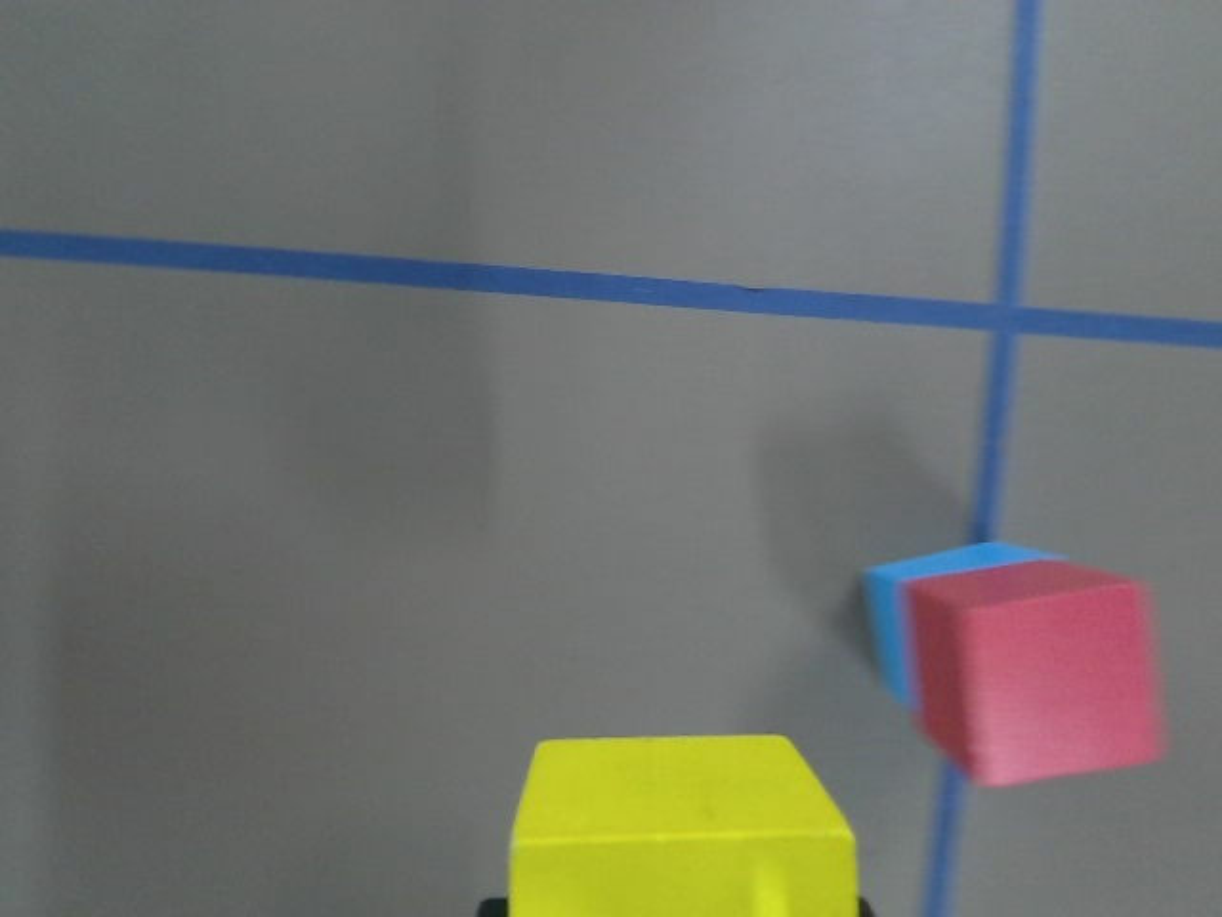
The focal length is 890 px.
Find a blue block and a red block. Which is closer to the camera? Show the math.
Blue block: at (884, 581), depth ≈ 31.6 cm
Red block: at (1037, 679), depth ≈ 25.3 cm
Compare the depths: 25.3 < 31.6
Answer: red block
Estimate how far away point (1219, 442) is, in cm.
34.0
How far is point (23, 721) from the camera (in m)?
0.326
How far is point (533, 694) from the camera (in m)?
0.333
